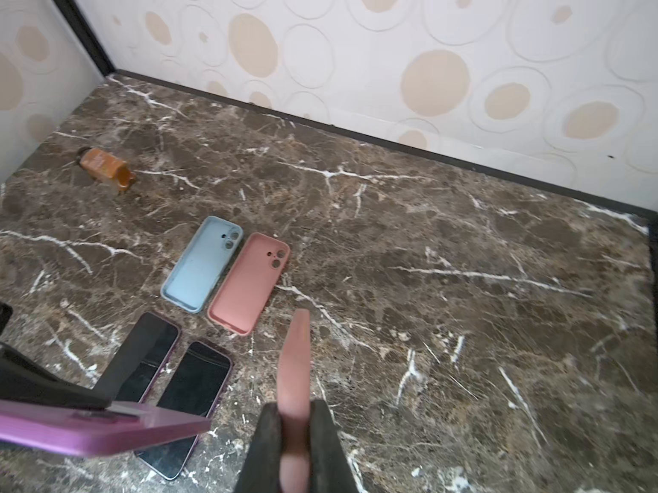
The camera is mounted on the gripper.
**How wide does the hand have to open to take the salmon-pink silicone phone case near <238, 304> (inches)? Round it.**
3

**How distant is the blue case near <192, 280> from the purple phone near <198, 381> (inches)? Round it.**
6

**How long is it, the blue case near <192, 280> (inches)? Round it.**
6

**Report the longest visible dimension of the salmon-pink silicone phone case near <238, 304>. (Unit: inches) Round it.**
6

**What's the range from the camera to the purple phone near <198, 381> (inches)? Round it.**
15

